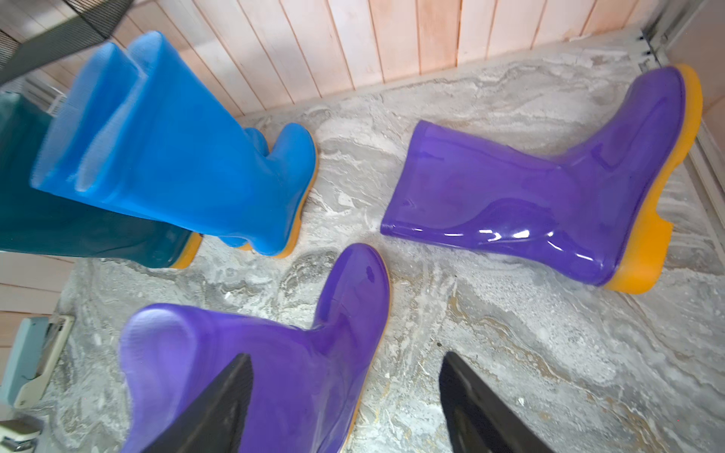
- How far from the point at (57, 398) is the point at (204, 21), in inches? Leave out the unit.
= 27.6
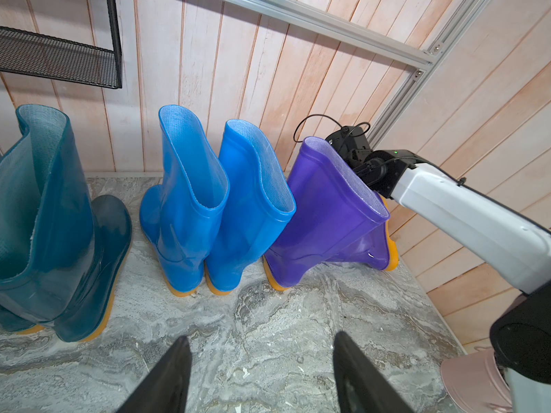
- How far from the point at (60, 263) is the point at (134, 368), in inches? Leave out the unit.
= 9.0
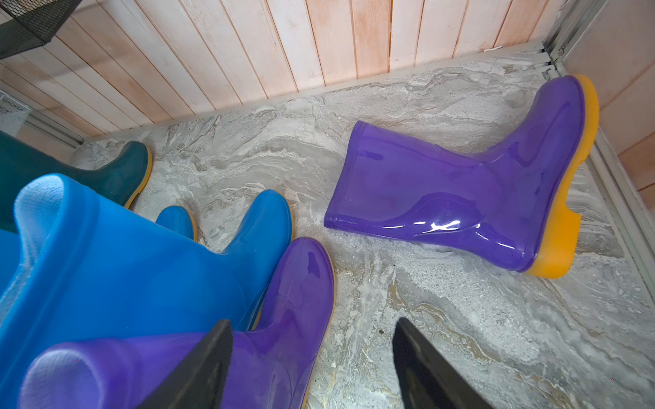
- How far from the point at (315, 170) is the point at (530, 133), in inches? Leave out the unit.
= 11.7
